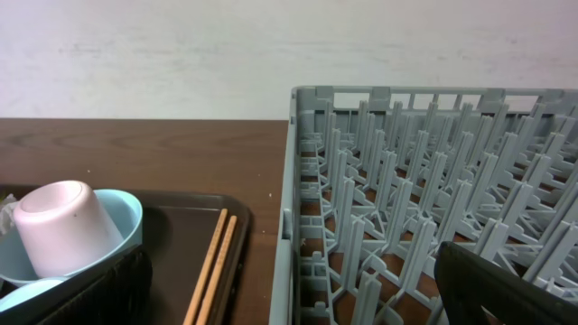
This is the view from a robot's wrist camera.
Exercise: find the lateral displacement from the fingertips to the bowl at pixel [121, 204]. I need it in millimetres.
180 millimetres to the left.

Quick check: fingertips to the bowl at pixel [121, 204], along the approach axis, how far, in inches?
7.7 inches.

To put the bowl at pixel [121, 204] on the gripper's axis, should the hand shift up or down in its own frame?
Down.

